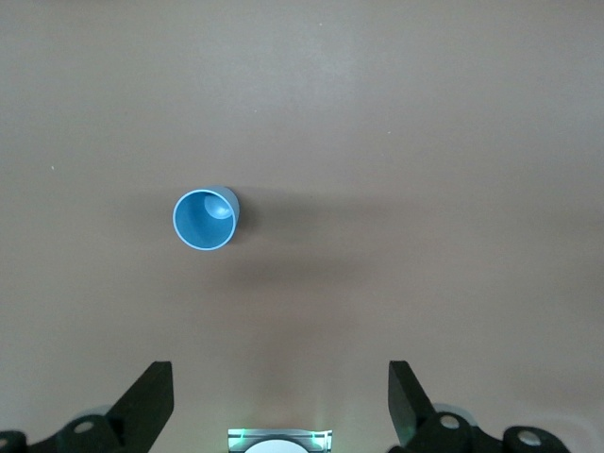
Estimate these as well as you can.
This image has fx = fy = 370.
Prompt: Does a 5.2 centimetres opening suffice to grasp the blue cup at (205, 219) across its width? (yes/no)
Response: no

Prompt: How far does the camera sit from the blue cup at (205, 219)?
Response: The camera is 540 millimetres from the blue cup at (205, 219).

